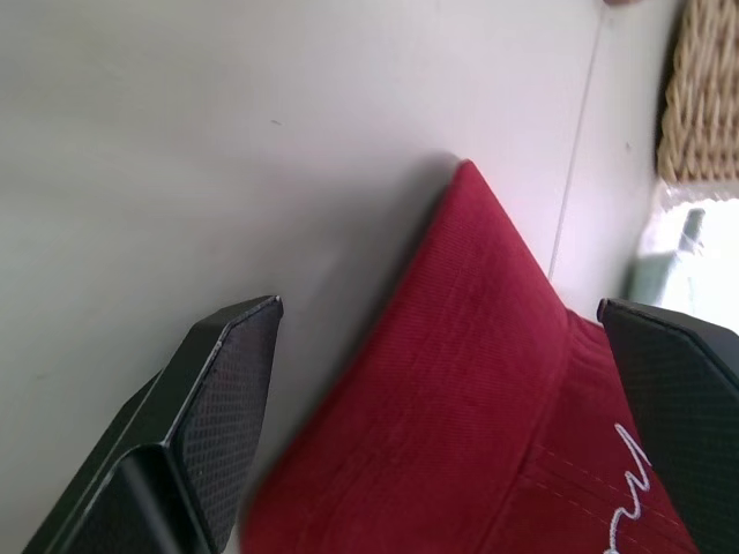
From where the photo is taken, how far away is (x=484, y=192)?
5.13 inches

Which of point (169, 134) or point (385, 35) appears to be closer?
point (169, 134)

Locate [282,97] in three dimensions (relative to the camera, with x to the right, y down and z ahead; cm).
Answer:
(-1.7, -3.7, 9.4)

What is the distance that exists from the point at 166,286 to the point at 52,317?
0.061 feet

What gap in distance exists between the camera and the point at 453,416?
117 millimetres

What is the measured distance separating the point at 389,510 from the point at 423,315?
4.6 centimetres

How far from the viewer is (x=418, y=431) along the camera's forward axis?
110 mm

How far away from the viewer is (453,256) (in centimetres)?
12.0

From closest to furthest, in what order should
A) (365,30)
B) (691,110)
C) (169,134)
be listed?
(169,134) < (365,30) < (691,110)

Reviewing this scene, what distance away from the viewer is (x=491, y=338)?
12.7 cm

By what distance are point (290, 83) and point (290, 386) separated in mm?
65

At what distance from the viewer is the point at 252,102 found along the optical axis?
90 millimetres

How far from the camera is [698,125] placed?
314mm

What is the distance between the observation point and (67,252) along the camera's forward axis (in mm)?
71

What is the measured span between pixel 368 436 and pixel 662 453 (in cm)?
5.7

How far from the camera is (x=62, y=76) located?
6.6 centimetres

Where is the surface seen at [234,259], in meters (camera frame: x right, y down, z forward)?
(-0.026, -0.004, 0.092)

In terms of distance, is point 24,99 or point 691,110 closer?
point 24,99

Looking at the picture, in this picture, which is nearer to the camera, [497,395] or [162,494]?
[162,494]

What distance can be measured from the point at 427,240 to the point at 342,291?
2.6cm

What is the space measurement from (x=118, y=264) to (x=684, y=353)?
0.308 ft

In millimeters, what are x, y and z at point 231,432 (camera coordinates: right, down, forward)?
(-20, 24, 70)

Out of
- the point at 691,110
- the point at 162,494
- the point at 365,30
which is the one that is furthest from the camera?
the point at 691,110
